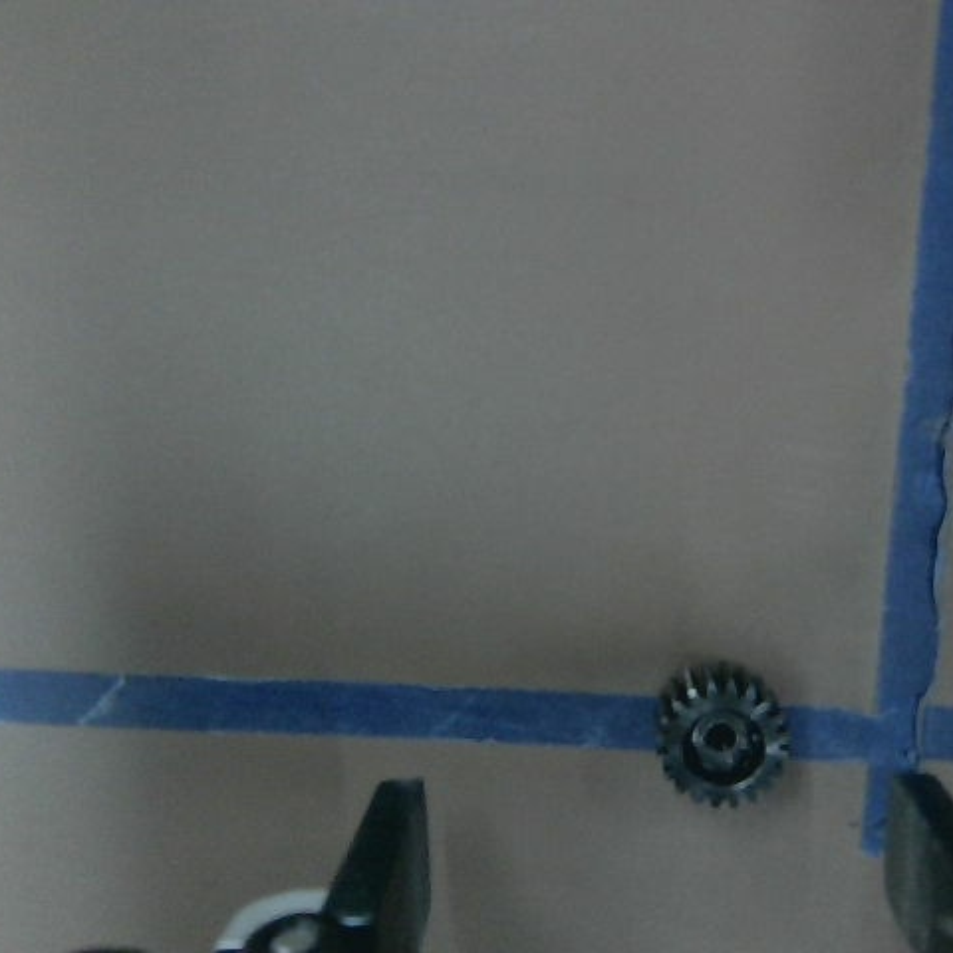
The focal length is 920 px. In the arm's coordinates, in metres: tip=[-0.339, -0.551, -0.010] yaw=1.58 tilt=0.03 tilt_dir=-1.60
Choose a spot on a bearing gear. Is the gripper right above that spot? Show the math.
Bearing gear: at (719, 733)
Going straight down, the gripper lands at: (651, 800)
Gap right in the image ≈ 0.012 m
Gap up in the image ≈ 0.014 m
Image right, in the arm's axes = (cos(yaw), sin(yaw)) = (cos(1.58), sin(1.58)) = (-0.009, 1.000)
Image up, in the arm's axes = (-sin(yaw), cos(yaw)) = (-1.000, -0.009)
Move = gap right · image right + gap up · image up = 0.012 · (-0.009, 1.000) + 0.014 · (-1.000, -0.009) = (-0.014, 0.012) m
New position = tip + move = (-0.339, -0.551) + (-0.014, 0.012) = (-0.353, -0.539) m
Distance to move = √((-0.014)² + 0.012²) = 0.018 m
Lined up (within 0.02 m)? 0.018 < 0.02, so yes
